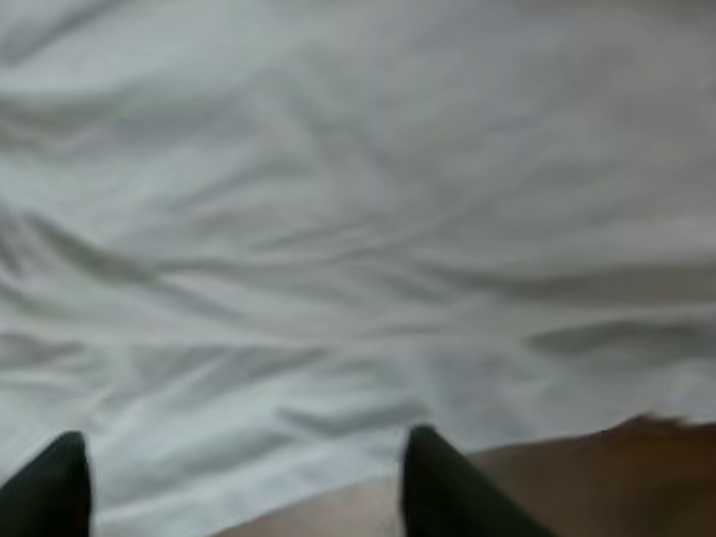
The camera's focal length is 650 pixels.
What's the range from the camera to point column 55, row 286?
28.7 centimeters, roughly.

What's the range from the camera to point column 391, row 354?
27.2 centimeters, roughly.

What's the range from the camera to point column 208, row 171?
26.5 centimeters, roughly.

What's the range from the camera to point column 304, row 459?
28.8 centimeters, roughly.

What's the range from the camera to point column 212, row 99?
25.7 centimeters, roughly.

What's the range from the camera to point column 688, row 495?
26.9 centimeters, roughly.

